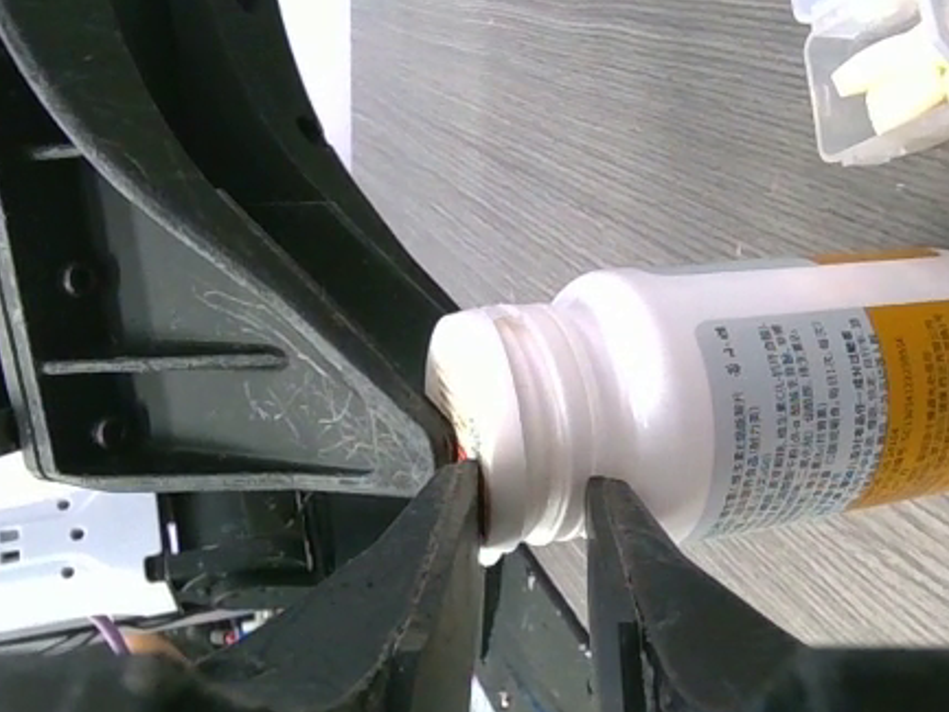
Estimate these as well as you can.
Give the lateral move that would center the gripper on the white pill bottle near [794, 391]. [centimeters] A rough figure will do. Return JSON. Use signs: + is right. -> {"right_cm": 4}
